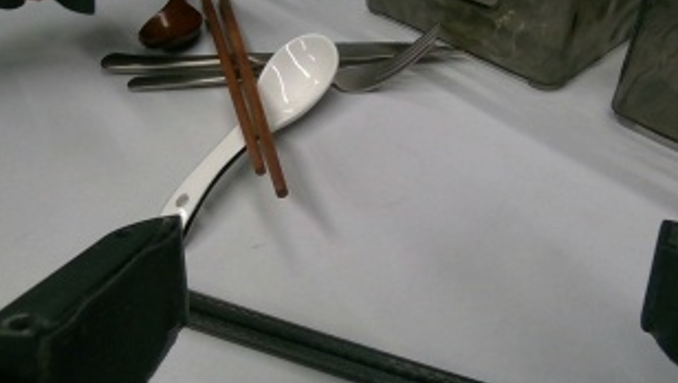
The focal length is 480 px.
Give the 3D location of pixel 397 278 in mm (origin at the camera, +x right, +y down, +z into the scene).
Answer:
(21, 31, 170)

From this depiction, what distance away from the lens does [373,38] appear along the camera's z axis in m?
0.291

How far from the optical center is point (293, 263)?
0.184 metres

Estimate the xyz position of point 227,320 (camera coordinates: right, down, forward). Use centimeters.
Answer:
(-3.9, 4.5, 17.0)

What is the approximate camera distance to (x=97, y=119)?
282mm

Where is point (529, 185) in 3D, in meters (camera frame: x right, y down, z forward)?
(0.077, -0.002, 0.188)

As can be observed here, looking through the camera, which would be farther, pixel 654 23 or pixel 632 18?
pixel 632 18

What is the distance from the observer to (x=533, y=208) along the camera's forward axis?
7.07 inches

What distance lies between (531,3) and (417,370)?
16.2 cm

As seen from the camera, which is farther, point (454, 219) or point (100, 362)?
point (454, 219)

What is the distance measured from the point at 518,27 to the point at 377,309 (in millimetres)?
146

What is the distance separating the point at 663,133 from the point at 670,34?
41 mm

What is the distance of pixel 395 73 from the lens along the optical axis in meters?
0.250

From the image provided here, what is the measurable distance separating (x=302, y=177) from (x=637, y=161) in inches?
5.50

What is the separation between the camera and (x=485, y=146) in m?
0.208

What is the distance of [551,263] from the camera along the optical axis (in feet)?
0.531

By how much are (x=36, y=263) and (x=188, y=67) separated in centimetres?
14.2

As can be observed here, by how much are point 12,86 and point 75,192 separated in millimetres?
146

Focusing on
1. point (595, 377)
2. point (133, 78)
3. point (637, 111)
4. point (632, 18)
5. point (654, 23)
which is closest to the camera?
point (595, 377)

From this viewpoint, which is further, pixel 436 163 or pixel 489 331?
pixel 436 163

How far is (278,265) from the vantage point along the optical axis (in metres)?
0.185

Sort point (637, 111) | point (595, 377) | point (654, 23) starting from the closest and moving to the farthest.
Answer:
1. point (595, 377)
2. point (654, 23)
3. point (637, 111)

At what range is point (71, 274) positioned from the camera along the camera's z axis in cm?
6.6
